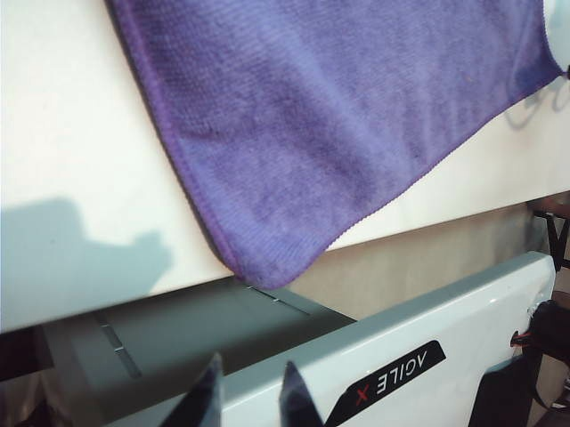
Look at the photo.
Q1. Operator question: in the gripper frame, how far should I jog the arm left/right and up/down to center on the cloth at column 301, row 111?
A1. Right by 1.2cm, up by 3.5cm

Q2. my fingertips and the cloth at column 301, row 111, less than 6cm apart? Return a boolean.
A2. False

